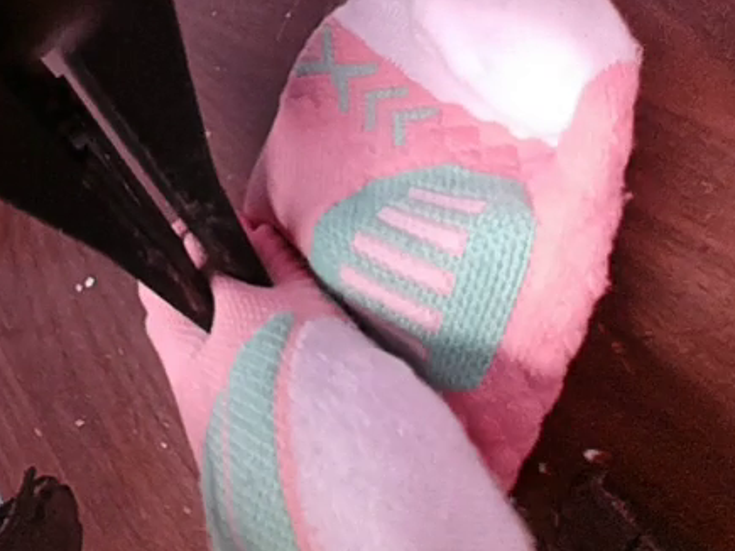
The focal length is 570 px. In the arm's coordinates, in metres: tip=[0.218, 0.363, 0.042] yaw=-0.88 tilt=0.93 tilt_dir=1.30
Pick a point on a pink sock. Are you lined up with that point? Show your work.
Pink sock: at (445, 158)
Going straight down, the gripper lands at: (318, 516)
Offset right in the picture ≈ 0.024 m
Offset up in the picture ≈ 0.065 m
Picture right, in the arm's axes = (cos(yaw), sin(yaw)) = (cos(-0.88), sin(-0.88)) = (0.637, -0.771)
Picture up, in the arm's axes = (-sin(yaw), cos(yaw)) = (0.771, 0.637)
Move = offset right × picture right + offset up × picture up = 0.024 × (0.637, -0.771) + 0.065 × (0.771, 0.637) = (0.065, 0.023) m
Goal = tip + move = (0.218, 0.363) + (0.065, 0.023) = (0.283, 0.386) m
Length of the move = √(0.065² + 0.023²) = 0.069 m
Lined up (within 0.02 m)? 0.069 ≥ 0.02, so no
